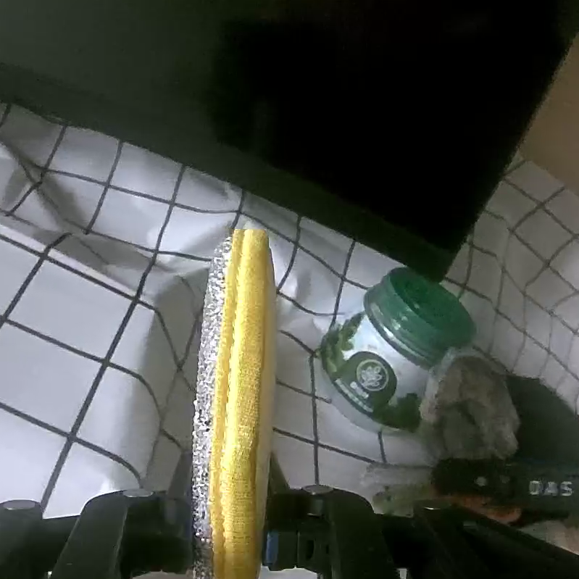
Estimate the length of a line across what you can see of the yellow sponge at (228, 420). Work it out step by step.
Actual span ≈ 1.4 cm
Edges: (193, 419), (271, 422)
Span in the image = √((271 − 193)² + (422 − 419)²) = 78 px
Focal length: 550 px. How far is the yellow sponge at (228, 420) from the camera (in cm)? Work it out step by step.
Distance from the camera = focal length × actual span / span in the image = 550 × 1.4 / 78 = 9.9 cm
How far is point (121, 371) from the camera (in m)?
0.223
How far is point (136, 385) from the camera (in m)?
0.223
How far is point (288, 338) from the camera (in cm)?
35.1
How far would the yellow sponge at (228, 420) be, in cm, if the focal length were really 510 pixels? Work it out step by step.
Distance from the camera = focal length × actual span / span in the image = 510 × 1.4 / 78 = 9.2 cm
